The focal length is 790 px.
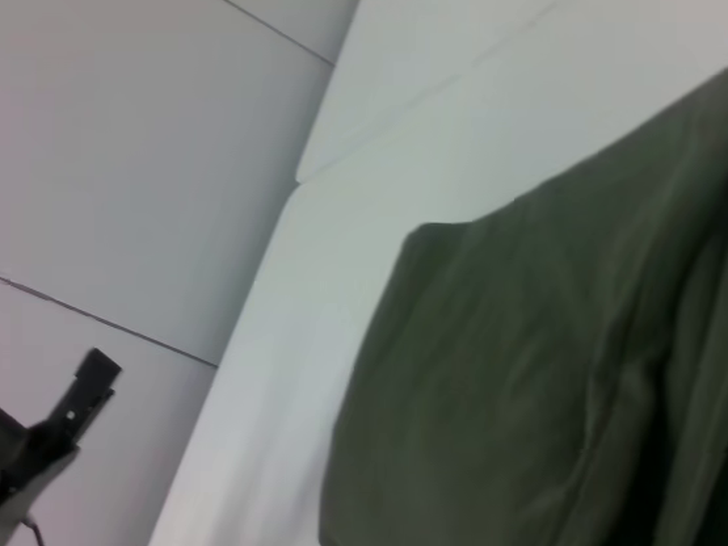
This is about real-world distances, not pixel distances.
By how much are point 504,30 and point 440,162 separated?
10.1cm

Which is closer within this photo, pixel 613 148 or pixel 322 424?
pixel 613 148

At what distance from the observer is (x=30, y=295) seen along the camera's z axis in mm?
807

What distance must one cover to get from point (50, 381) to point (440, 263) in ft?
1.67

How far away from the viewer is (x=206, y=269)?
88.5 centimetres

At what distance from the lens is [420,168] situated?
22.95 inches

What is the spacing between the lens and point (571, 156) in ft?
1.34

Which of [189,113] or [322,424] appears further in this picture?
[189,113]

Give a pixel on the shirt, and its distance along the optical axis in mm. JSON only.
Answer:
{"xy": [545, 381], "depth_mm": 339}

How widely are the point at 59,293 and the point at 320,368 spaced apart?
36.6 centimetres

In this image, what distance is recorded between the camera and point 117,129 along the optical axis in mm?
856

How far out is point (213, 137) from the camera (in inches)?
35.49

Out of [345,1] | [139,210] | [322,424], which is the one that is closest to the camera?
[322,424]

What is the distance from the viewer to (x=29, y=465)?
388 mm

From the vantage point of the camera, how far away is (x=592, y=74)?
0.42 m

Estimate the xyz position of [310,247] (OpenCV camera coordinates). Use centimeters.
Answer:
(-5.0, -2.4, 73.8)

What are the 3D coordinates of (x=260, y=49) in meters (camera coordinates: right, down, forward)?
(-0.122, -0.264, 0.935)

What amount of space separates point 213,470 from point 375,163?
0.998ft
